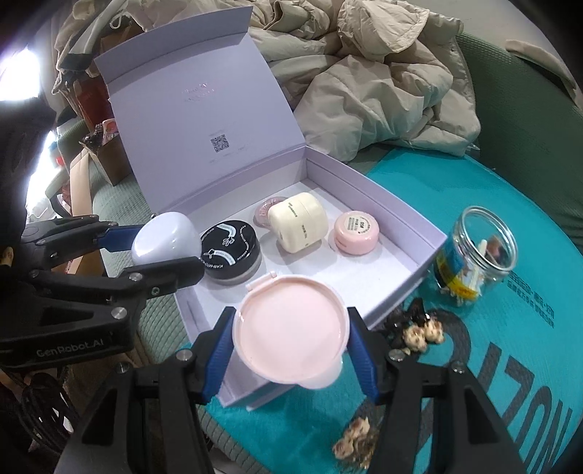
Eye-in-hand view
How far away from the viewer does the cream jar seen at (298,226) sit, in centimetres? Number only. 21.5
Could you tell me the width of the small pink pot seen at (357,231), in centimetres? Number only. 5.0
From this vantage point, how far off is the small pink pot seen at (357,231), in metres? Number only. 0.234
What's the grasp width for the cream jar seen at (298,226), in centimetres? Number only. 5.7
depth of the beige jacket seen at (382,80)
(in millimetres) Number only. 274
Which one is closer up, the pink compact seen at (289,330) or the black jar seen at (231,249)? pink compact
